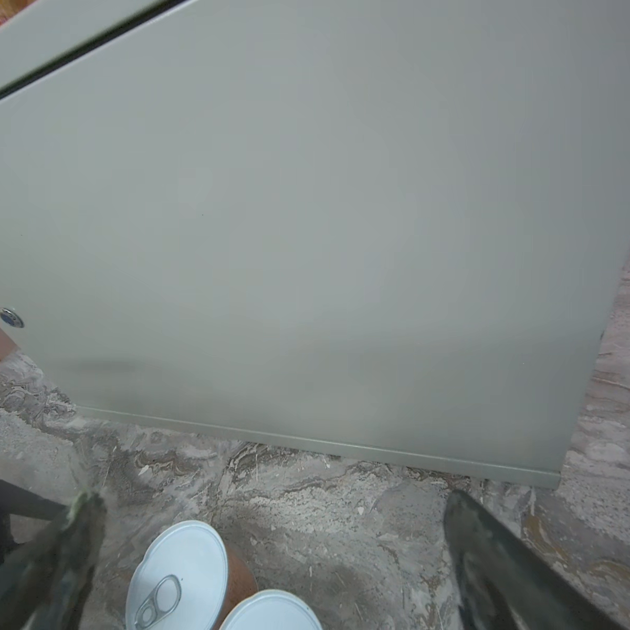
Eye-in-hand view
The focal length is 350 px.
The in-plane displacement between the gripper axis and the white pull-tab lid at (x=179, y=578) amounts to 6.1 centimetres left and 17.7 centimetres down.
Along the gripper's pointing direction, the white pull-tab lid at (x=179, y=578) lies ahead of the fingertips by 7.6 centimetres.
